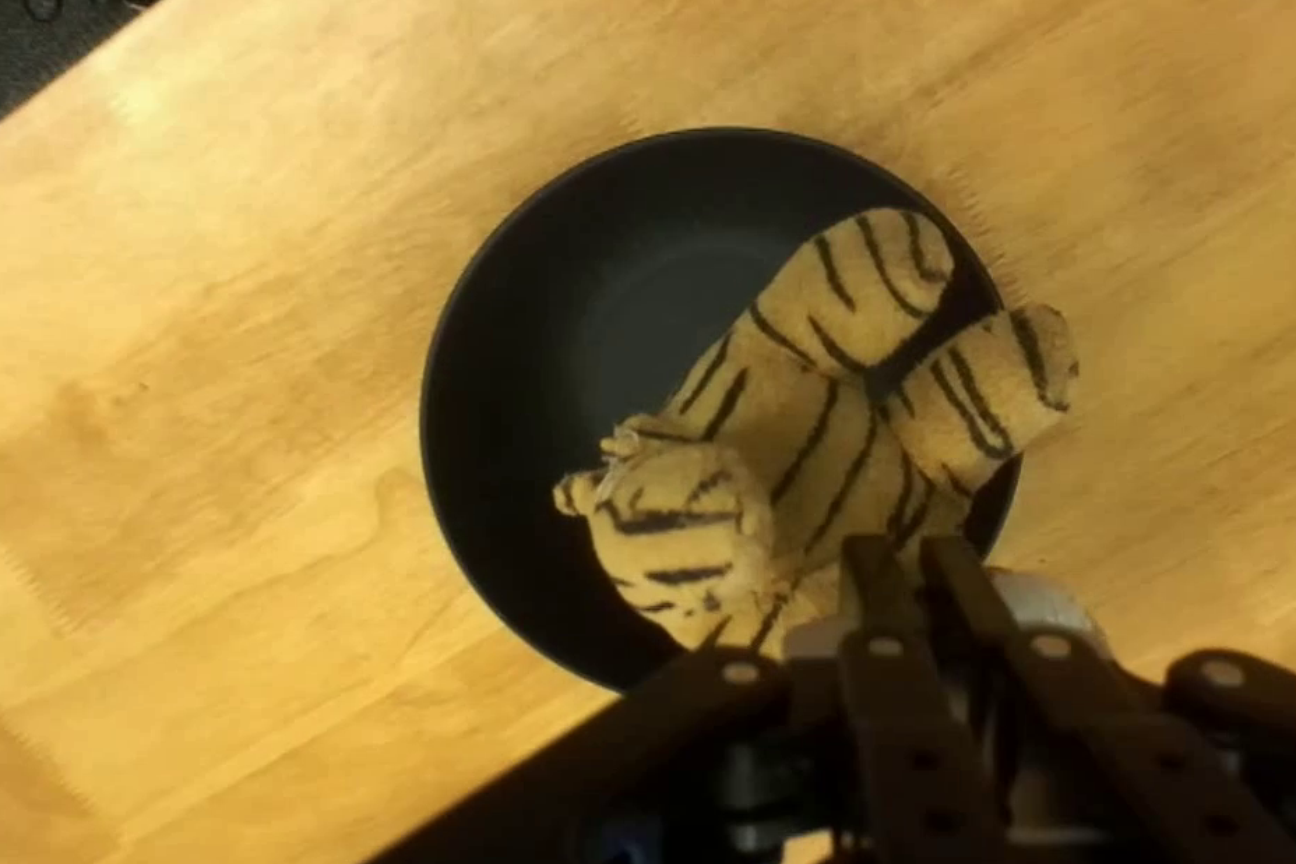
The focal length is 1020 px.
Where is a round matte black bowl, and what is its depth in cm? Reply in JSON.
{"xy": [630, 258], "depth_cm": 32.7}
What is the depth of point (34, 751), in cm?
40.2
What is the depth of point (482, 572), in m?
0.309
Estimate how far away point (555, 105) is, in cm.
32.2
